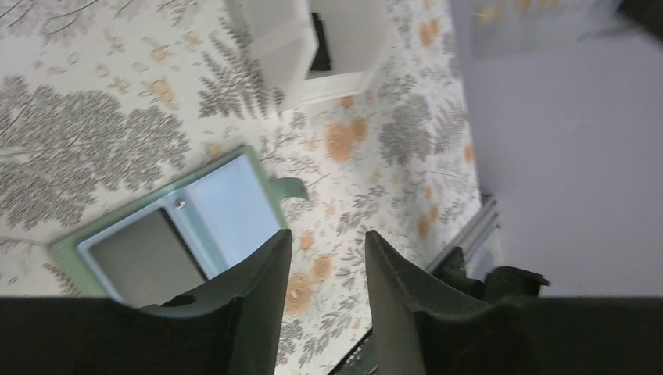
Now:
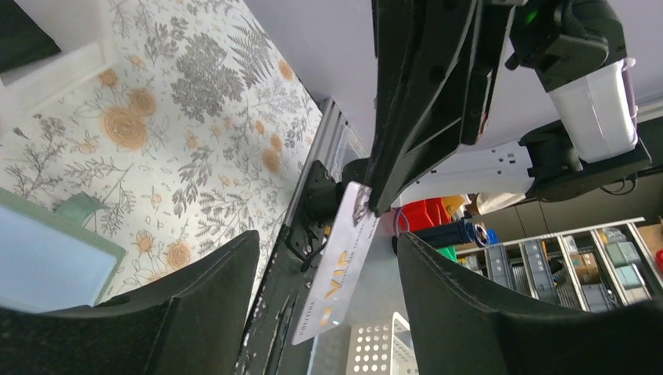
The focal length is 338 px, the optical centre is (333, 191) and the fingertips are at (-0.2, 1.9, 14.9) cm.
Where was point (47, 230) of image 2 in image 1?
[261, 193]
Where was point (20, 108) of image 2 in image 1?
[298, 99]
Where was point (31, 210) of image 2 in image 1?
[260, 173]
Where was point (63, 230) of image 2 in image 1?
[269, 199]
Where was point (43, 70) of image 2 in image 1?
[324, 79]
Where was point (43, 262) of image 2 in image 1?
[247, 217]
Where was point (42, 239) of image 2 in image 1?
[255, 199]
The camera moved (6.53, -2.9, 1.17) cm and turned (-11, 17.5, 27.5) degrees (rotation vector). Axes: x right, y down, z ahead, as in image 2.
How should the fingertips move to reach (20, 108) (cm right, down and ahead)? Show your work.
Same point in image 1: (298, 99)
Lens distortion: small
Corrected for the turn = (298, 99) rotated by (11, -17.5, -27.5) degrees = (119, 72)
Disparity in x = 119 - 20 = 99 px
Pixels from centre = 119 - 333 = -214 px
Depth = (focal length × move right - pixels from centre × move ahead) / disparity = (338 × 6.53 - (-214) × 1.17) / 99 = (2207.14 - (-250.38)) / 99 = 2457.52 / 99 = 24.8 cm
Right of the camera ≈ -23.3 cm
Down from the camera ≈ -6.1 cm
Offset = (right, down, depth) - fingertips = (-23.3, -6.1, 24.8) - (-0.2, 1.9, 14.9) = (-23.1, -8.0, 9.9) cm
Between the fingers? no
